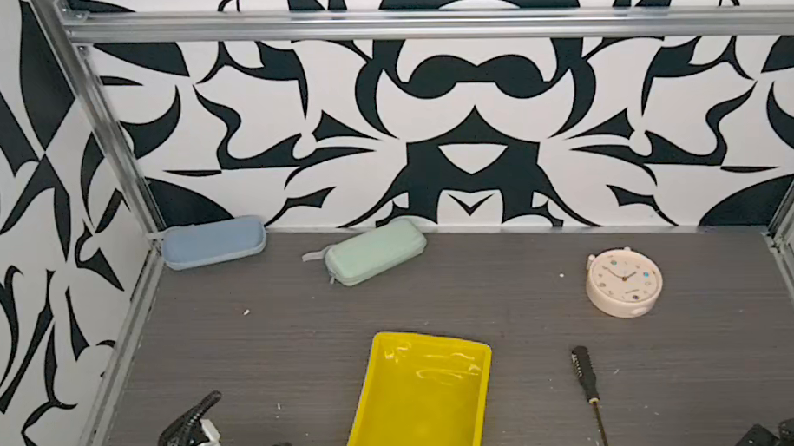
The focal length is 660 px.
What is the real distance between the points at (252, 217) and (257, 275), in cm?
13.4
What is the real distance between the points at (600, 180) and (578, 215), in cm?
9.0
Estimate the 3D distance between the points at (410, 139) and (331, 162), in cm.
15.2
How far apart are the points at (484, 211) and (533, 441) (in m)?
0.475
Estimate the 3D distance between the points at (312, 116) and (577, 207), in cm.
51.4
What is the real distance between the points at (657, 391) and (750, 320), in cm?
25.3
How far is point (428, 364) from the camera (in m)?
1.038
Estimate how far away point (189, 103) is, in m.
1.069
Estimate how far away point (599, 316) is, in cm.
111.1
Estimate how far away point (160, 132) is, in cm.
111.6
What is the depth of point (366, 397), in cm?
93.1
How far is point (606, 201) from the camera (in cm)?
122.9
